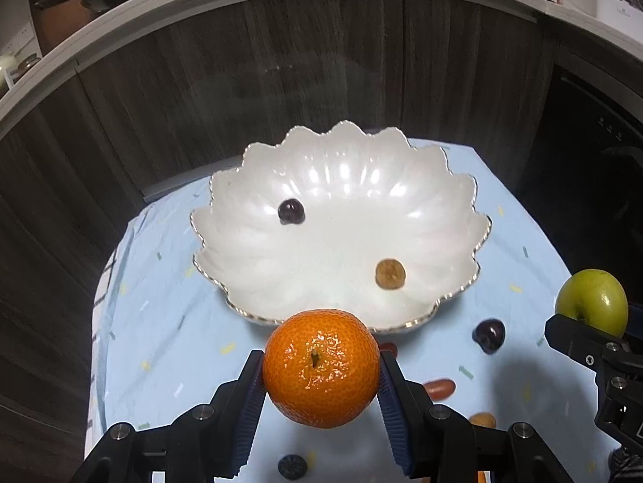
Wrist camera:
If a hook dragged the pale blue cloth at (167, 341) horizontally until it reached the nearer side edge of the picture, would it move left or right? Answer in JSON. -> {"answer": "left"}
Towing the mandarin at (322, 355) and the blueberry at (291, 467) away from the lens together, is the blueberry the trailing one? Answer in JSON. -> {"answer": "no"}
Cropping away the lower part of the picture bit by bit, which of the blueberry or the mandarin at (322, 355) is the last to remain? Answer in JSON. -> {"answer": "the mandarin"}
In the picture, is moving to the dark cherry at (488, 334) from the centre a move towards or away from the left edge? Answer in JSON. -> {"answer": "away from"}
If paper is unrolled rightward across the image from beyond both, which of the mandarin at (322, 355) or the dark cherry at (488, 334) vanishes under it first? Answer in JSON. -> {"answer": "the mandarin"}
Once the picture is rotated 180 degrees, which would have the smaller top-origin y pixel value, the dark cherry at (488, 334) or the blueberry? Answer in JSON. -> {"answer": "the blueberry"}
